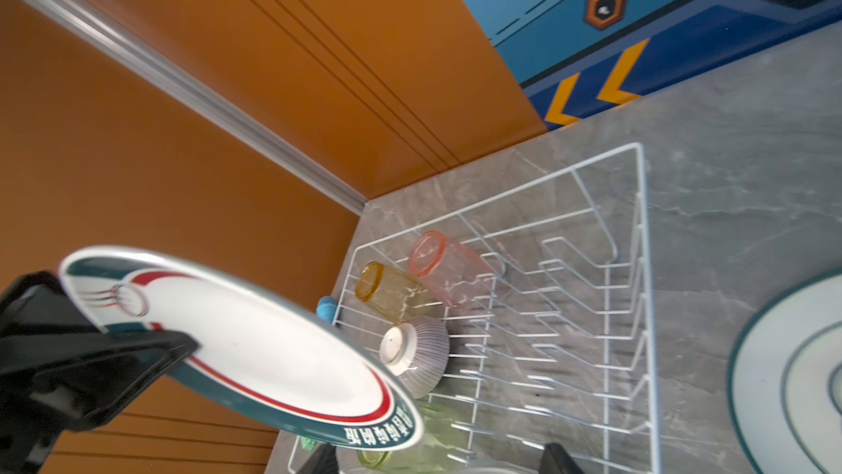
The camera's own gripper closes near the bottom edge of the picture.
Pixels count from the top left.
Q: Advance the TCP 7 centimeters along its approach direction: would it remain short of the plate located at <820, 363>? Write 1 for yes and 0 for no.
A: 1
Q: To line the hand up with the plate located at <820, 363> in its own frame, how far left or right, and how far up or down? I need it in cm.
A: right 25.0 / down 5.5
